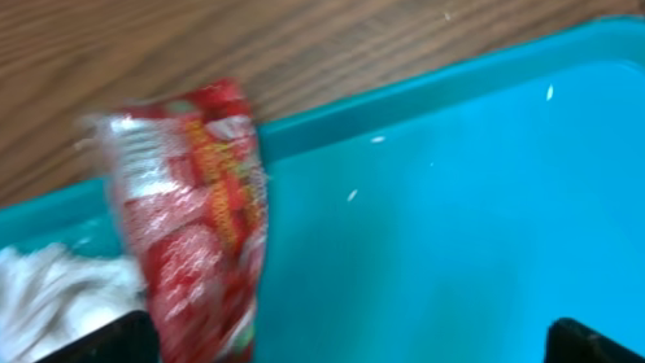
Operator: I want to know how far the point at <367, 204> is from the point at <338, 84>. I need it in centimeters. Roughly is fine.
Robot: ~6 cm
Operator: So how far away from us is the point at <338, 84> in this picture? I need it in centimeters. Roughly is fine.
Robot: ~22 cm
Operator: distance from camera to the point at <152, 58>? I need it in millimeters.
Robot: ~227 mm
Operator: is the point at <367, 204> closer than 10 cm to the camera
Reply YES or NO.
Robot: NO
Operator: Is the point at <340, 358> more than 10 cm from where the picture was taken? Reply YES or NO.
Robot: YES
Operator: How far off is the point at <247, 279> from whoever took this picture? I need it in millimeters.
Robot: ~188 mm
